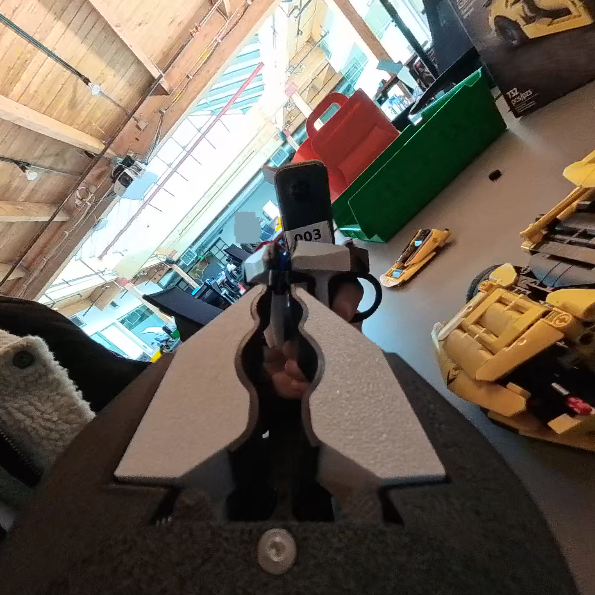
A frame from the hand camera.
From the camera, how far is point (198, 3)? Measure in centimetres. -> 449 cm
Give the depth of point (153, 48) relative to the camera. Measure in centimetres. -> 437 cm
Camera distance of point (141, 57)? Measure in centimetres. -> 389 cm
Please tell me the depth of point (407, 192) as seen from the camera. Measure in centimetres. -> 58 cm
